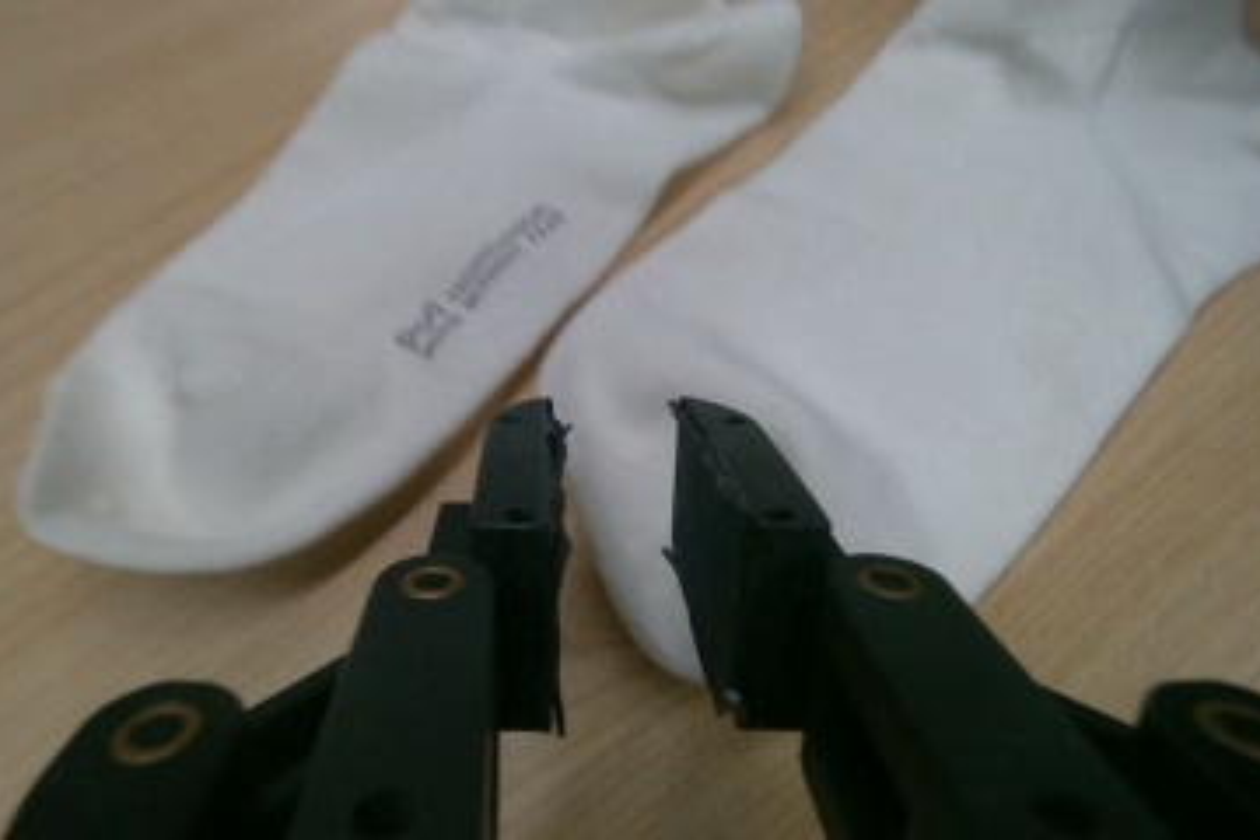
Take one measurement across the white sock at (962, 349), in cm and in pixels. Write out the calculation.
Real size ≈ 8.3 cm
Edge pixels: (787, 154), (1075, 474)
Size in the image = sqrt((1075 - 787)^2 + (474 - 154)^2) = 431 px
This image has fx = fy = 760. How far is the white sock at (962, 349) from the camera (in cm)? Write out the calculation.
Depth = focal length * real size / size in the image = 760 * 8.3 / 431 = 14.6 cm
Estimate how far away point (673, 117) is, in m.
0.17
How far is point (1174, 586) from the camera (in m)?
0.12
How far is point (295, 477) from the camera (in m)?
0.14
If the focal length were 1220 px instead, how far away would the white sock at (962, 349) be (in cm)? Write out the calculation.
Depth = focal length * real size / size in the image = 1220 * 8.3 / 431 = 23.5 cm
